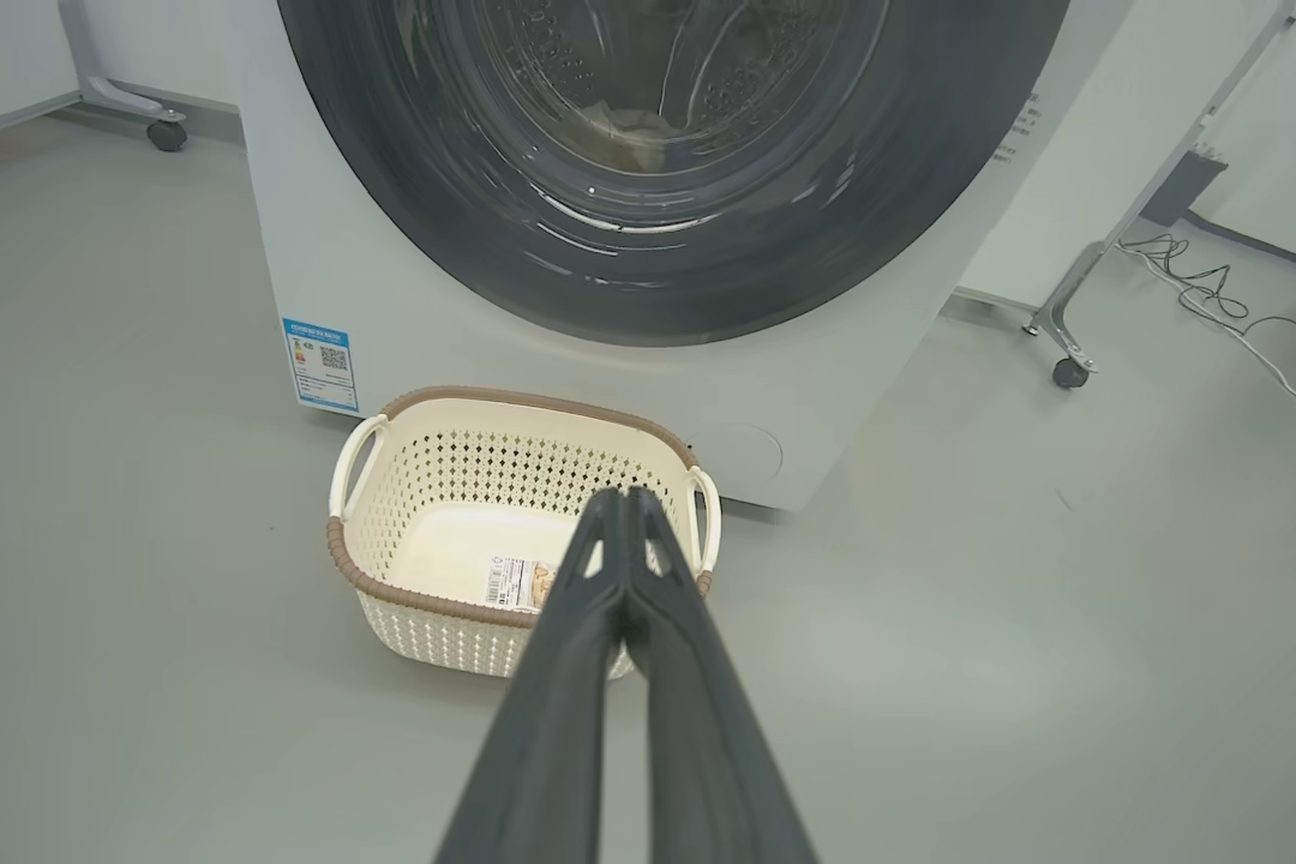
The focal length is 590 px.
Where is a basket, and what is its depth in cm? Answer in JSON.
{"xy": [492, 460], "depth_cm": 57.7}
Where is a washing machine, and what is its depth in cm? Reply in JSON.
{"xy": [630, 205], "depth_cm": 46.5}
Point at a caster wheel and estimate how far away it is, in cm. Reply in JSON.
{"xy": [167, 133], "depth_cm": 104.9}
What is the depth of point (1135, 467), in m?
0.93
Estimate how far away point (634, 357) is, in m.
0.54
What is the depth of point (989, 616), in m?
0.64
